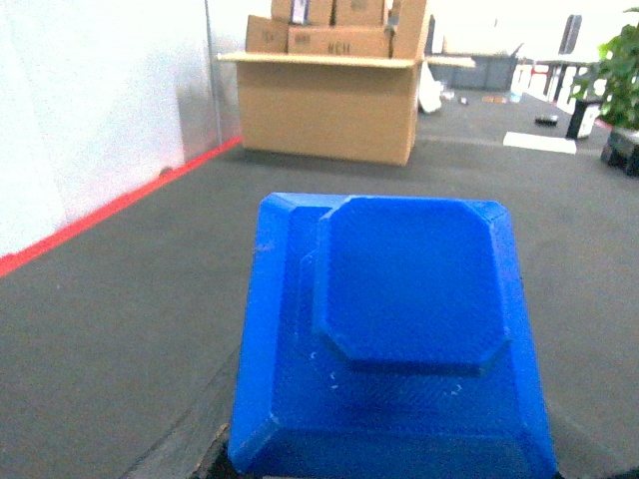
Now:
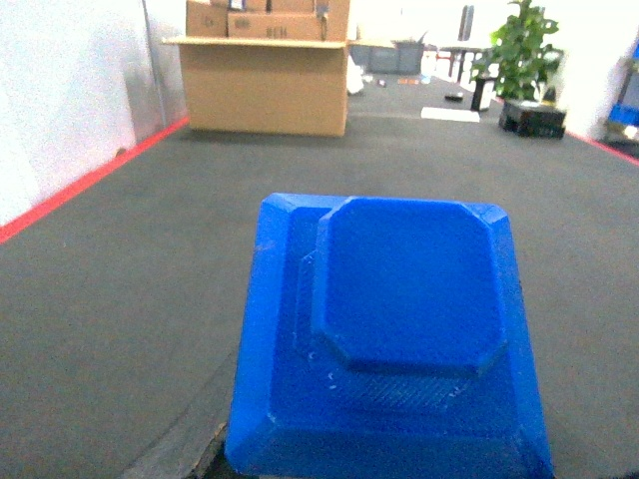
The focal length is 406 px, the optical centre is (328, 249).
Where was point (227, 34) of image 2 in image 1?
[286, 50]
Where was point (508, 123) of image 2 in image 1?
[614, 157]
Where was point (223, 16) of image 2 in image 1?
[283, 31]
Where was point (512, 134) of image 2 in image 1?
[618, 172]
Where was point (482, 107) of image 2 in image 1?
[581, 134]
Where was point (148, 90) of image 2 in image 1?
[203, 107]
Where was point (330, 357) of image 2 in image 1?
on the gripper
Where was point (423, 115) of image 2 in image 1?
[506, 142]
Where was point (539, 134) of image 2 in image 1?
out of view
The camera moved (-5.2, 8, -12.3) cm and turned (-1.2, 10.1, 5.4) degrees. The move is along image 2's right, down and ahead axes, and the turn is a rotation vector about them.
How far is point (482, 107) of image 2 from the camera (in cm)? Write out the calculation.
In image 1: (581, 134)
Lens distortion: small
Without the rotation = (581, 134) rotated by (1.2, -10.1, -5.4) degrees = (481, 117)
Parallax in y = 117 - 107 = 10 px
Pixels from centre = 117 - 249 = -132 px
Depth = (focal length · move down - pixels from centre · move ahead) / parallax = (406 · 8 - (-132) · (-12.3)) / 10 = (3248 - 1623.6) / 10 = 1624.4 / 10 = 162.4 cm
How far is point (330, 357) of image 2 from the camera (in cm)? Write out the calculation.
In image 1: it moves with the camera, so can't triangulate
Depth by eye ≈ 6.0 cm
